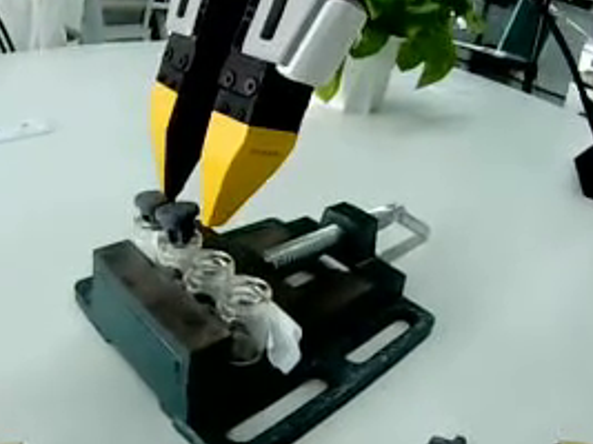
Query: Measure the straight-line distance from the point at x=74, y=285 to the point at x=161, y=249. Report lengths in centimetres. Format: JSON
Result: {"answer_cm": 8.1}
Query: Depth reading at the point at x=161, y=249 in centimetres? Format: JSON
Result: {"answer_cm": 19.7}
Query: What's the difference between how far the point at x=74, y=285 is and how far the point at x=158, y=396 is from the camera in centimetres? Format: JSON
Result: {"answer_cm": 6.1}
Query: I want the one farther from the camera, the point at x=81, y=32 or the point at x=272, y=305. Format: JSON
Result: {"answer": "point at x=81, y=32"}
